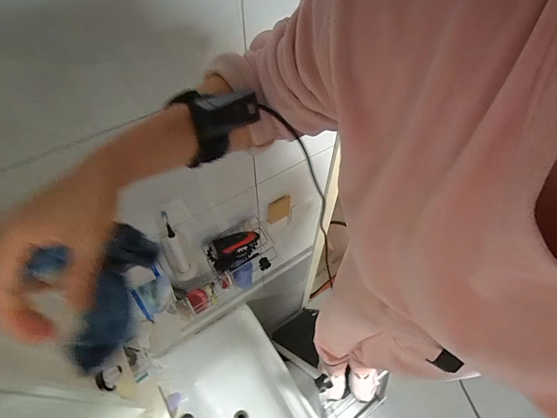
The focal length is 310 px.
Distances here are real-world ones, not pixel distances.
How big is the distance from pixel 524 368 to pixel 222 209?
66.1 centimetres

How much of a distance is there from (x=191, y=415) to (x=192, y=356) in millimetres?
203

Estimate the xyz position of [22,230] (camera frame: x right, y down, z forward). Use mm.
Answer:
(-185, 16, 224)

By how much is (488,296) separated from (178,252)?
679 millimetres

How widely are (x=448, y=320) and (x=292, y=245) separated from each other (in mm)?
1042

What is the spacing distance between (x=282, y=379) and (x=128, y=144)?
4.195ft

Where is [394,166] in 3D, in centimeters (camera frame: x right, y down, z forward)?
(8.8, -3.2, 23.5)

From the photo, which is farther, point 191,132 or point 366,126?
point 191,132

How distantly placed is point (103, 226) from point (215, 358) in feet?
3.965

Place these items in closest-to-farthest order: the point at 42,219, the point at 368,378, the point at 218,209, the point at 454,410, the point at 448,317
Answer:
1. the point at 42,219
2. the point at 448,317
3. the point at 218,209
4. the point at 368,378
5. the point at 454,410

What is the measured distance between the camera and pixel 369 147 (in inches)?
9.38

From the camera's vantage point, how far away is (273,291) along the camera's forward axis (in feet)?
4.913

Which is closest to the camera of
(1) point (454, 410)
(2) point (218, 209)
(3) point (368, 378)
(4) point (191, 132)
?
(4) point (191, 132)

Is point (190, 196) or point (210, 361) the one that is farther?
point (210, 361)

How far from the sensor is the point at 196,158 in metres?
0.329

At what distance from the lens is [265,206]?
0.889 metres

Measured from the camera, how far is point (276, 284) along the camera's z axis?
1462 millimetres

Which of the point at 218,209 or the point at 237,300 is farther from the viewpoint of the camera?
the point at 237,300

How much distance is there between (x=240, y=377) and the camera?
1312mm

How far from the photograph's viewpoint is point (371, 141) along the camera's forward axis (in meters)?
0.233

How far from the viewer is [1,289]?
8.30 inches

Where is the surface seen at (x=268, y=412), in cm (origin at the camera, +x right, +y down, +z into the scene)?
(-4.3, 85.1, 129.2)

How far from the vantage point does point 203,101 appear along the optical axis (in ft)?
0.916
